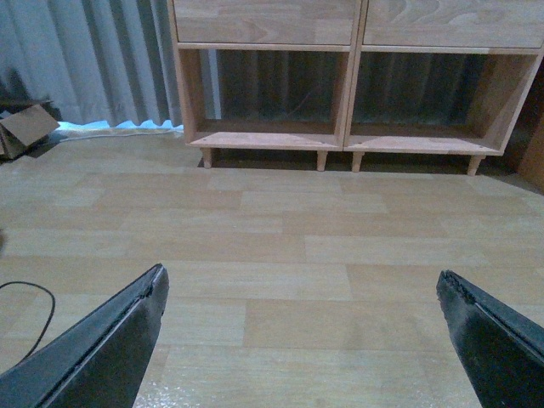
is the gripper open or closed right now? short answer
open
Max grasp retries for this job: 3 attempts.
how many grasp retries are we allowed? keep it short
3 attempts
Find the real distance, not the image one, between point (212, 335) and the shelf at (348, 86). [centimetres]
roughly 94.5 centimeters
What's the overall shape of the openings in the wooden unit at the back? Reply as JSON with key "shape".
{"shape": "rectangular"}
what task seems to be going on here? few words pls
unclear, gripper is just over bare floor
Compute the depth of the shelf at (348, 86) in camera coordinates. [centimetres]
roughly 120.1 centimeters
